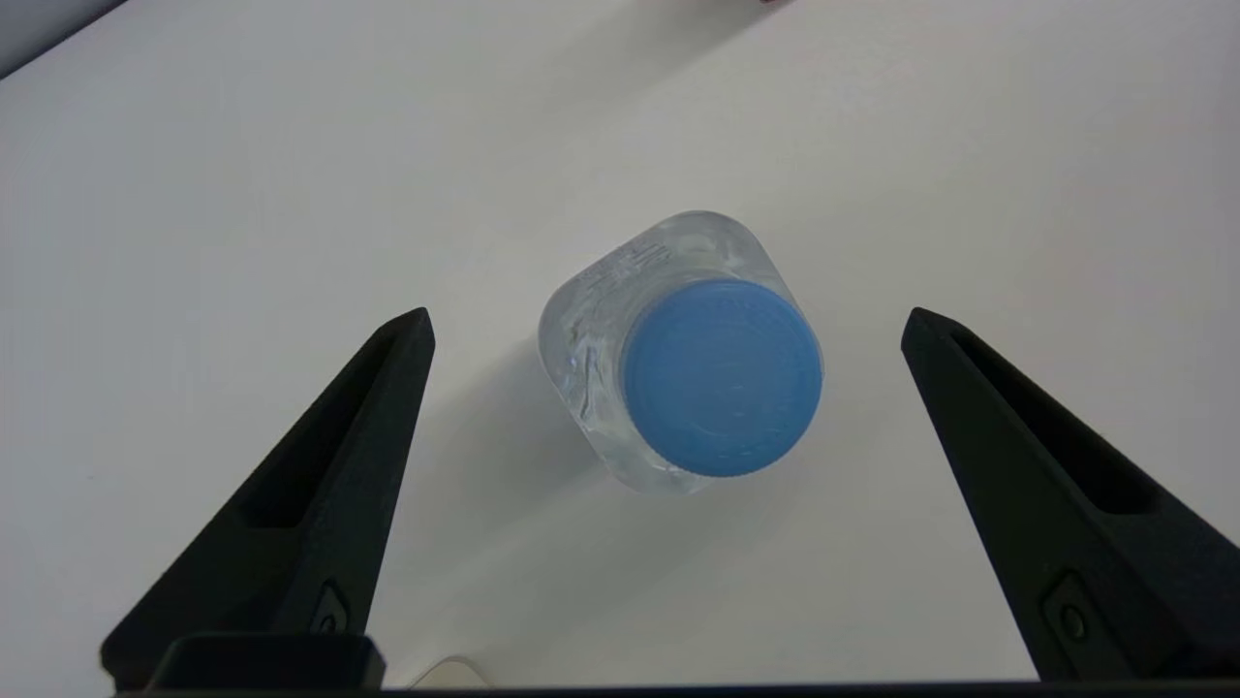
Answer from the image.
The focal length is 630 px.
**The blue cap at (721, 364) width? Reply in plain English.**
About 3.1cm, judging by the image.

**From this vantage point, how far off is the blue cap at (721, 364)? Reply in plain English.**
I'd estimate 9.7cm.

